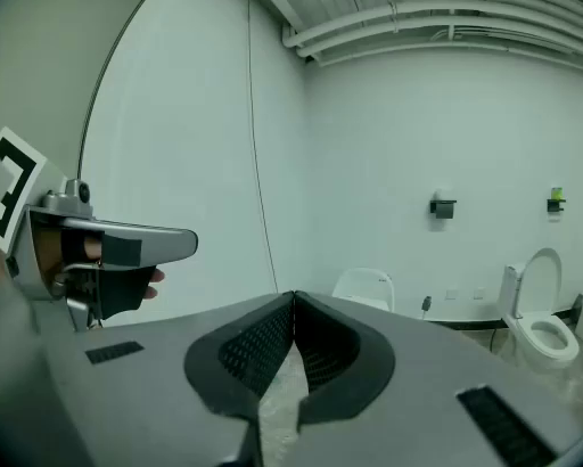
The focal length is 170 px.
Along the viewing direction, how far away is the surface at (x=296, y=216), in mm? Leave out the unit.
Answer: 1359
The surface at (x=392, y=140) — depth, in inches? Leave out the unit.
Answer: 44.3
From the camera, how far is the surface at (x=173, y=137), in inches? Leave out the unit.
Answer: 21.1
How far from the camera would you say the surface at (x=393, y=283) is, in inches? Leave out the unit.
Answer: 51.6
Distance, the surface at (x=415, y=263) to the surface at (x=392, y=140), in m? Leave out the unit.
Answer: 1.009
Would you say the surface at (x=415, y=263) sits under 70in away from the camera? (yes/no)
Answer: Yes.
